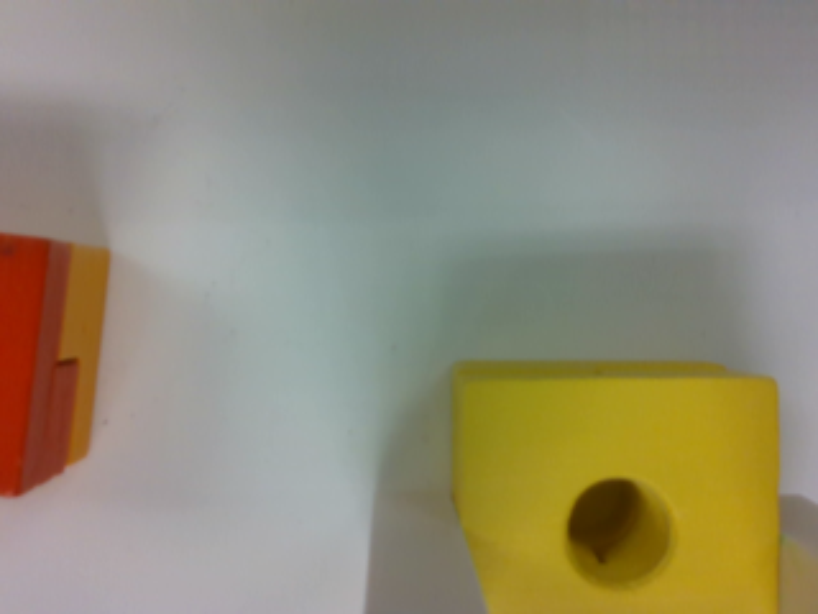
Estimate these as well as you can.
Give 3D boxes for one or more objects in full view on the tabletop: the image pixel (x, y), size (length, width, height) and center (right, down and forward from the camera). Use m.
- yellow block with hole: [80, 341]; [0.038, 0.003, 0.017]; [-0.058, 0.009, 0.140] m

